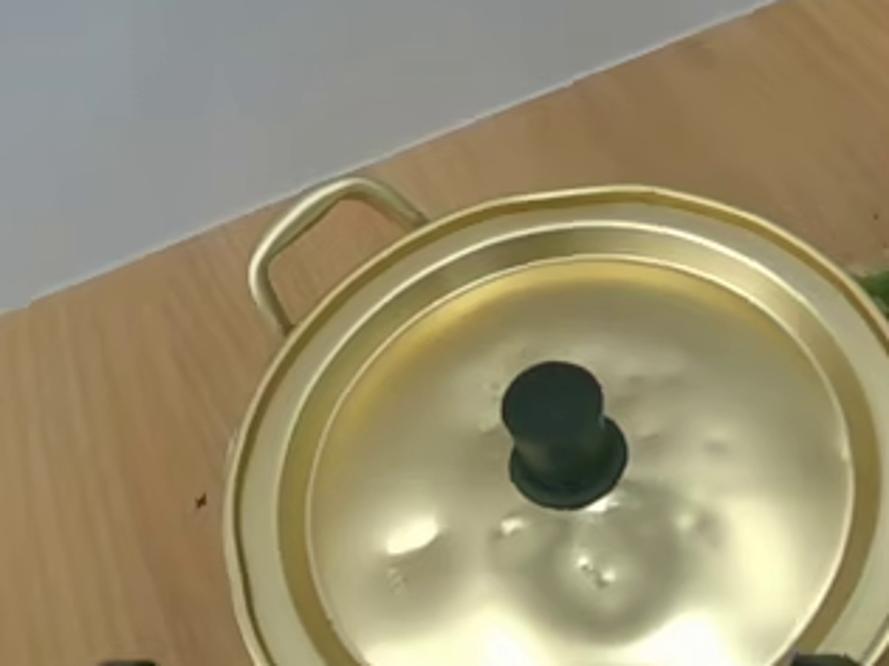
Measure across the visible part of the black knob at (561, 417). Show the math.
Real span ≈ 3.4 cm
Opposite edges: (554, 363), (575, 508)
Span in pixels = √((575 - 554)² + (508 - 363)²) = 147 px
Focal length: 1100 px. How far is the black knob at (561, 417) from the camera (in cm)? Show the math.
Depth = focal length · real span / span in pixels = 1100 · 3.4 / 147 = 25.4 cm
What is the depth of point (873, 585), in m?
0.239
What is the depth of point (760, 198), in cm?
39.4
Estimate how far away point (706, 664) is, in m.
0.237
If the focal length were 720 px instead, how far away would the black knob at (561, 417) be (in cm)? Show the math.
Depth = focal length · real span / span in pixels = 720 · 3.4 / 147 = 16.7 cm
